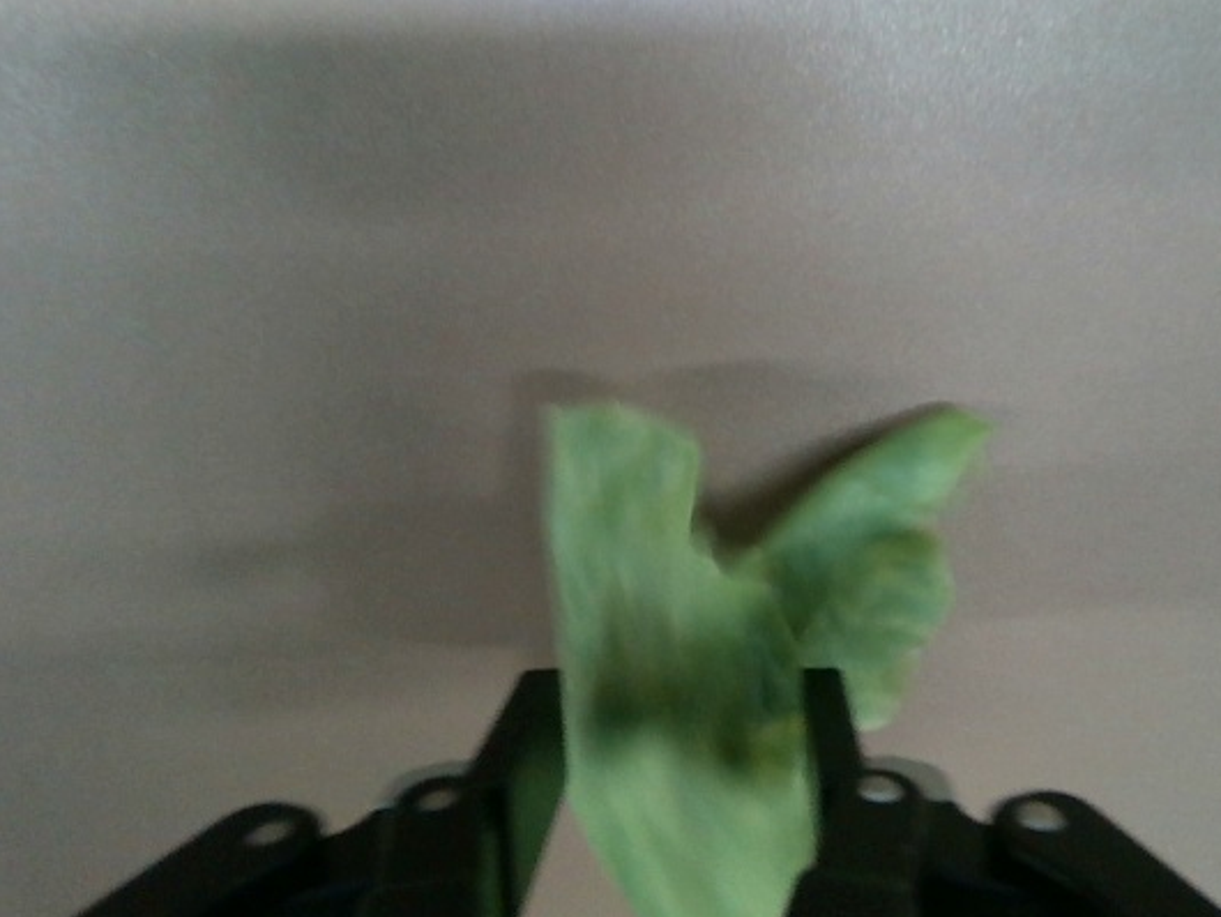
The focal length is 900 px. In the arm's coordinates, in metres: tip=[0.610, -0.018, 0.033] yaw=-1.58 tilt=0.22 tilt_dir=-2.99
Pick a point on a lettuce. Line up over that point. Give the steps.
Lettuce: at (710, 637)
Spot straight below the gripper: (681, 710)
Error right in the image ~ 0.006 m
Error up in the image ~ 0.017 m
Image right, in the arm's axes = (cos(yaw), sin(yaw)) = (cos(-1.58), sin(-1.58)) = (-0.009, -1.000)
Image up, in the arm's axes = (-sin(yaw), cos(yaw)) = (1.000, -0.009)
Move = error right * image right + error up * image up = 0.006 * (-0.009, -1.000) + 0.017 * (1.000, -0.009) = (0.017, -0.006) m
Goal = tip + move = (0.610, -0.018) + (0.017, -0.006) = (0.627, -0.024) m
Distance to move = sqrt(0.017**2 + (-0.006)**2) = 0.018 m
Lined up before the move (within 0.02 m)? 0.018 < 0.02, so yes
